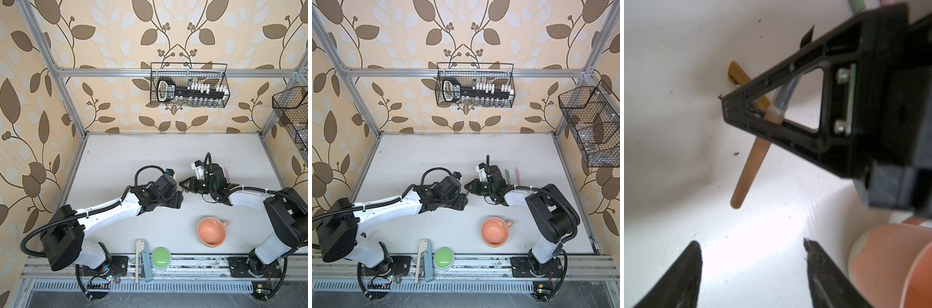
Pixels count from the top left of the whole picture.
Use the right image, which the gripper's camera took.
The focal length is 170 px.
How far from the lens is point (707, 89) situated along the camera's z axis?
0.168 metres

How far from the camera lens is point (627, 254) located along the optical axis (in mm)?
135

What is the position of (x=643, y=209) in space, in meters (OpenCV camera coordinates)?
(-0.123, 0.047, 0.141)

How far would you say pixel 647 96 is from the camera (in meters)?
0.146

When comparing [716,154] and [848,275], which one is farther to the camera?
[848,275]

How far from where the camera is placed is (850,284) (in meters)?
0.070

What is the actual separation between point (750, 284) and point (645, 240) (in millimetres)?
113

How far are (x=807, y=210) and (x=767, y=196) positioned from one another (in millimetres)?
52

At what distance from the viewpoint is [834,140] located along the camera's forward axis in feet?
0.279

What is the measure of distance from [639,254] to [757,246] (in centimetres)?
11.0

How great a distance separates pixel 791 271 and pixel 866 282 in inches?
2.84

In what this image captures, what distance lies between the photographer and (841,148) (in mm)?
87

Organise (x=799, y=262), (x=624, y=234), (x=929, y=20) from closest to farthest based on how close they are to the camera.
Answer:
1. (x=929, y=20)
2. (x=624, y=234)
3. (x=799, y=262)

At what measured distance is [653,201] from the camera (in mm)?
145

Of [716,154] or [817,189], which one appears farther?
[817,189]

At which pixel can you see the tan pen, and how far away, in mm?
(749, 170), 122 mm

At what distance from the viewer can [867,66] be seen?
0.071 meters

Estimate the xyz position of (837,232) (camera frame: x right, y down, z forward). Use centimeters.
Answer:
(7.2, 9.0, 22.4)
